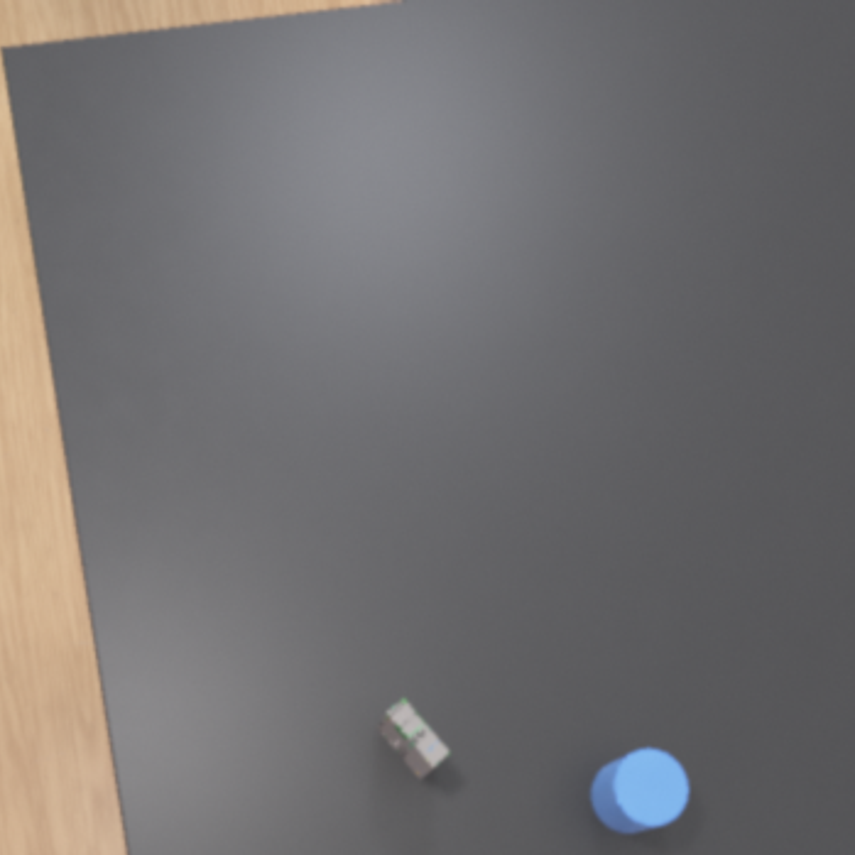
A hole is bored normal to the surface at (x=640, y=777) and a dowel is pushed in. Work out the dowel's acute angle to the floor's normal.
0°
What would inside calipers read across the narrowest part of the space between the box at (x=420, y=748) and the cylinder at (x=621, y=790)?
11.1 cm
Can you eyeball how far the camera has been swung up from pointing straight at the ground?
21°
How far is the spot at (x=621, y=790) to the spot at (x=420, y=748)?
13.6 cm
